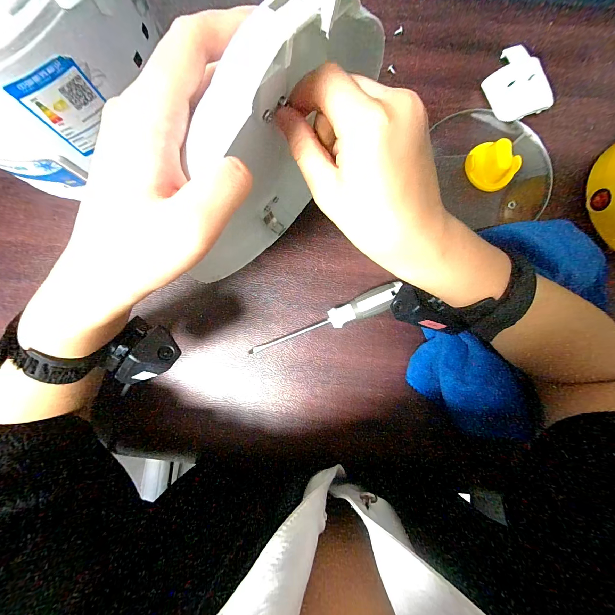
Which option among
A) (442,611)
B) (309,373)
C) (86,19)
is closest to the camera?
(442,611)

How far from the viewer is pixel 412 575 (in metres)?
0.137

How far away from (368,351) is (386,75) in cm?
34.7

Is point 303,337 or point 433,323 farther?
point 303,337

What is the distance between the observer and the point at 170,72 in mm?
110

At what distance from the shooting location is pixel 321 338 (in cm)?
31.6

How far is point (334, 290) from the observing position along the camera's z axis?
0.319 m

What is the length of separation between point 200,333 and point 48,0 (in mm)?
264

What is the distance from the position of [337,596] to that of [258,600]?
52 mm

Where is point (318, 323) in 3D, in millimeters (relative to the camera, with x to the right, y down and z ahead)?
(13, 18, 312)

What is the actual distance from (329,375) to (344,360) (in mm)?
24

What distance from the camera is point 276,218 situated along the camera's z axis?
1.025 feet

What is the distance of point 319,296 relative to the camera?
31.9 centimetres

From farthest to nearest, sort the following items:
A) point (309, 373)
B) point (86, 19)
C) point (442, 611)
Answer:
point (309, 373) → point (86, 19) → point (442, 611)

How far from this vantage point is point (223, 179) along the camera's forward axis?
0.383ft

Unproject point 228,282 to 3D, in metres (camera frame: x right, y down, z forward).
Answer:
(-0.093, -0.029, 0.319)

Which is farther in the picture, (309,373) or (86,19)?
(309,373)

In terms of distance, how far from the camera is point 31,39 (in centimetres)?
16.0

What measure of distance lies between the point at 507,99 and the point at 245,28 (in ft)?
1.227

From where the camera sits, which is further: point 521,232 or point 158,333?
point 521,232

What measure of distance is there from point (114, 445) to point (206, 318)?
153 millimetres

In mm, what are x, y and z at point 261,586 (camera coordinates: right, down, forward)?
(-24, 144, 139)

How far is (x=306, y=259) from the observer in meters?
0.323
